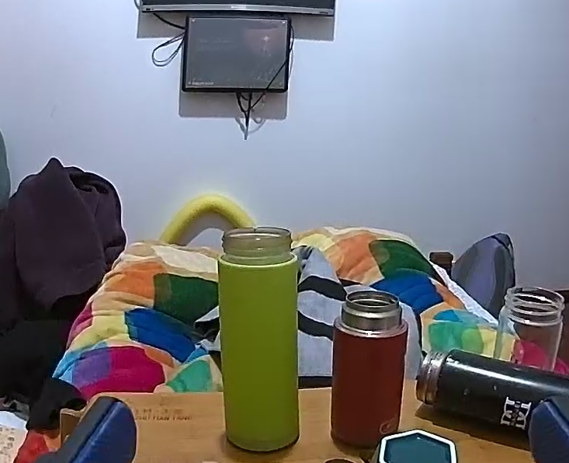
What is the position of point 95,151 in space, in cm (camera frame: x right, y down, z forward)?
(-76.0, -32.6, 178.8)

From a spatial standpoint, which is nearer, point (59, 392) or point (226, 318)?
point (226, 318)

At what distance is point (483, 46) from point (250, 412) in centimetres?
199.5

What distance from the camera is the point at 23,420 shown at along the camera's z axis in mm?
691

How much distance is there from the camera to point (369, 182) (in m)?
1.96

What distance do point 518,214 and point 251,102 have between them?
1333 mm

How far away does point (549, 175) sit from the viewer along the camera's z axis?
2.05 metres

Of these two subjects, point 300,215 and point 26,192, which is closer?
point 26,192

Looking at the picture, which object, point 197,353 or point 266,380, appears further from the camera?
point 197,353

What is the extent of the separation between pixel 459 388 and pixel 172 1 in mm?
1708

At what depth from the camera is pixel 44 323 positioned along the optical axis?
80.7 cm

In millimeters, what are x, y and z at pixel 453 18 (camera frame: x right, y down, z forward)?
(702, -932, 1818)

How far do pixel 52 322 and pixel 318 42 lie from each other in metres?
1.45

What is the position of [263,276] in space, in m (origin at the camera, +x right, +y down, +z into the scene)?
(-0.015, 0.032, 0.341)

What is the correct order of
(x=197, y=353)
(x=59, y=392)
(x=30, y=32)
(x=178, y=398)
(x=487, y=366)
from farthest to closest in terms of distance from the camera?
(x=30, y=32)
(x=197, y=353)
(x=59, y=392)
(x=178, y=398)
(x=487, y=366)

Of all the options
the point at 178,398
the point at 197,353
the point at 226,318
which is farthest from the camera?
the point at 197,353

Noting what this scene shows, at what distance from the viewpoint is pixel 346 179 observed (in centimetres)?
194.5

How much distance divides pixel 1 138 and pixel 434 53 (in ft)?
5.92

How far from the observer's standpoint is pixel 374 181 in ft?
6.43

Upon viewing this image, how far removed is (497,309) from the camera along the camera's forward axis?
1.83 meters

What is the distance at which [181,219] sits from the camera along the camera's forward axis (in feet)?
6.17

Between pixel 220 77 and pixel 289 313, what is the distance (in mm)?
1526

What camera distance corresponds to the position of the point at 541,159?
2.03 m
